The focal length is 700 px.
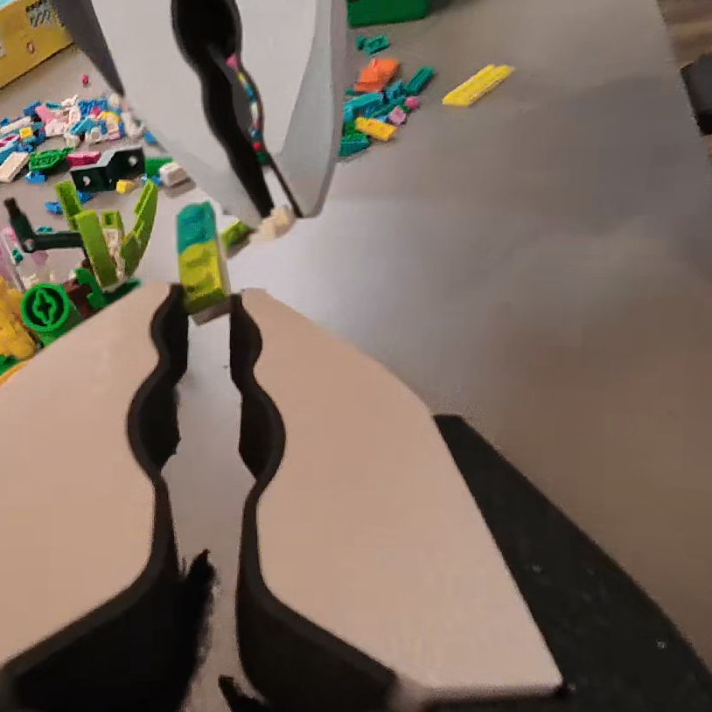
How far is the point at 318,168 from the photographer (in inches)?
7.39

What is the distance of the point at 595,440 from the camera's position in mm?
221

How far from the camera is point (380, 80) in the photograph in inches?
17.25

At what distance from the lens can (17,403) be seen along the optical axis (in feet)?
0.29

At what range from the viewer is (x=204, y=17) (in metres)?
0.20

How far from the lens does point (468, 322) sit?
26.8 cm

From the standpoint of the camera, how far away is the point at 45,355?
9.8 centimetres
